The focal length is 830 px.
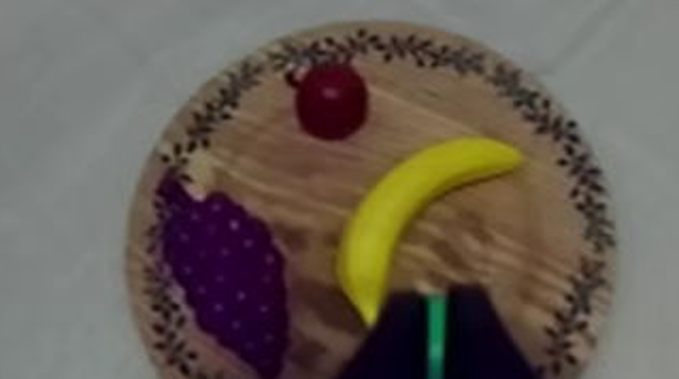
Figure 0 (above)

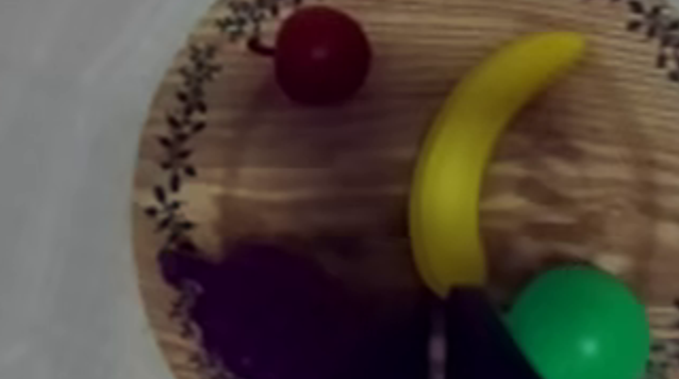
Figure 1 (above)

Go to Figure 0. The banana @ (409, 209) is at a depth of 493 mm.
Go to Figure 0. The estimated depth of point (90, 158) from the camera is 549 mm.
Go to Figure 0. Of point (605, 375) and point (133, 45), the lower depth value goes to point (605, 375).
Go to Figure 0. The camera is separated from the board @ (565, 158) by 520 mm.
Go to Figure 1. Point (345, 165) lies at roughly 408 mm from the camera.
